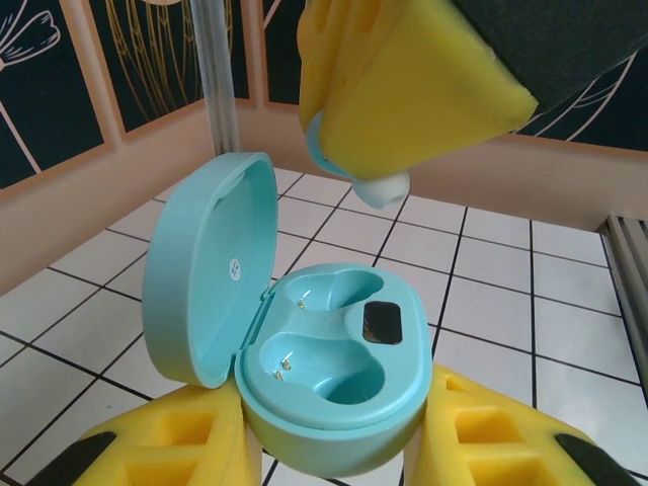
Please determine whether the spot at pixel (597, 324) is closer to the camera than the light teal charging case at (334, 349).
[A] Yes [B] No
[B]
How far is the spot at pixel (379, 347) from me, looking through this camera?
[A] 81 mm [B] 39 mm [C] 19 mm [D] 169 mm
[A]
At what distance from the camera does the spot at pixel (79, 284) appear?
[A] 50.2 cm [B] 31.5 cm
[A]
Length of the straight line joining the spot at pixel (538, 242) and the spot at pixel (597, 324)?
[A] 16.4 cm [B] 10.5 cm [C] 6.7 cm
[A]
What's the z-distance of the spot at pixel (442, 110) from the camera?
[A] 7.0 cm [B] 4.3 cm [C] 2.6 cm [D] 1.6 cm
[A]
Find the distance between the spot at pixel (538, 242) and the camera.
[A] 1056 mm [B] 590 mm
[B]
